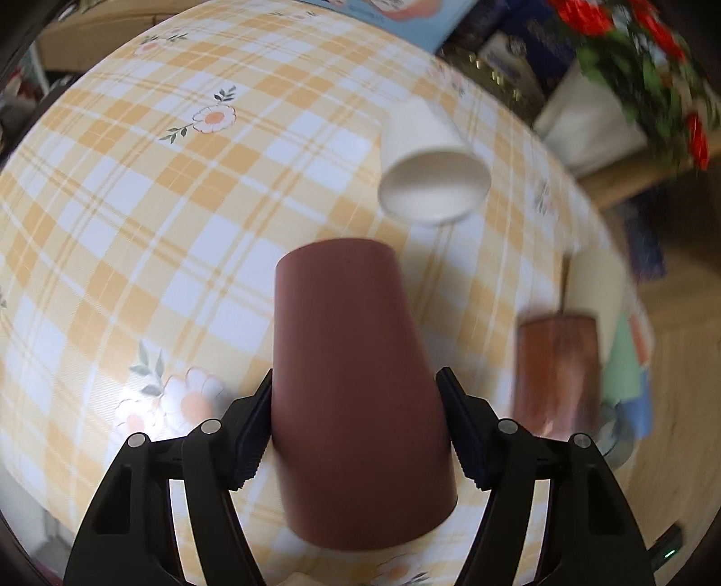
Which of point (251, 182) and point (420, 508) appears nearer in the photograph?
point (420, 508)

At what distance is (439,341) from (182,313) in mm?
144

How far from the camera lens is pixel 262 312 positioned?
0.131 metres

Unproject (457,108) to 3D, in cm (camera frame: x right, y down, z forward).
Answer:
(10.6, -20.5, 23.2)

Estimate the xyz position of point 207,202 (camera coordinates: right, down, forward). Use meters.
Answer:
(-0.083, -0.053, 0.129)

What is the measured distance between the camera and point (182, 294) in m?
0.118

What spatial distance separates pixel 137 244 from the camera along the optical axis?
0.111m

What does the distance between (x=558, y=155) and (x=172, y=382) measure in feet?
1.776

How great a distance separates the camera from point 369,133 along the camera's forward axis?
17.8 cm

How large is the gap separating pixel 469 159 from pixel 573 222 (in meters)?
0.281

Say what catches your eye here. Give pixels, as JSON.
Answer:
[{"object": "desk", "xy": [113, 235]}]

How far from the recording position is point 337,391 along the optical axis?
0.079 meters

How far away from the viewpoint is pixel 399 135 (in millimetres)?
132

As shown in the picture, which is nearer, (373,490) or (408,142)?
(373,490)

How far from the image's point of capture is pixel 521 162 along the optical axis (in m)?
0.253

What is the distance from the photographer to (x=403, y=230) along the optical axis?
16.9 cm

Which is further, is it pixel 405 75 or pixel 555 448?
pixel 405 75

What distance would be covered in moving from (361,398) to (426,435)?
0.023 m
